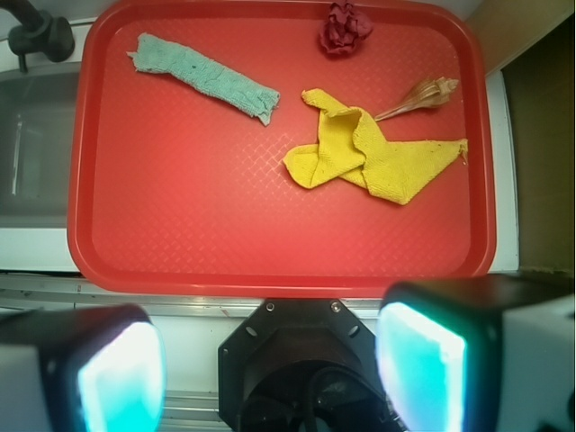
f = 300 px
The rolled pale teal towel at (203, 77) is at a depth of 11.6 inches.
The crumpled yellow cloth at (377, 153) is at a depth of 10.9 inches.
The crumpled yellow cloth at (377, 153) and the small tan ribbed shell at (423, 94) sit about 2.9 inches from each other.
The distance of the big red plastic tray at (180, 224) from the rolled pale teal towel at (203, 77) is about 5.9 inches.
